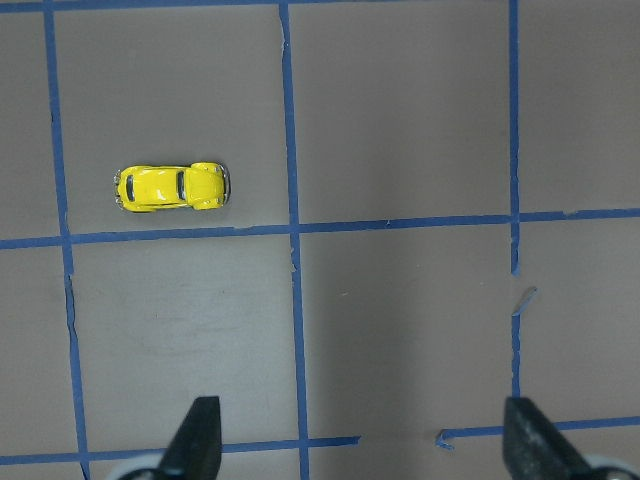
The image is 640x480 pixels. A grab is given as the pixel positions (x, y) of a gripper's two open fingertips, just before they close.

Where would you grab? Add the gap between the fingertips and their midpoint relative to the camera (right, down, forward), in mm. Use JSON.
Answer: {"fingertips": [[168, 158], [172, 219]], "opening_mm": 62, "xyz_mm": [-157, -55, 480]}

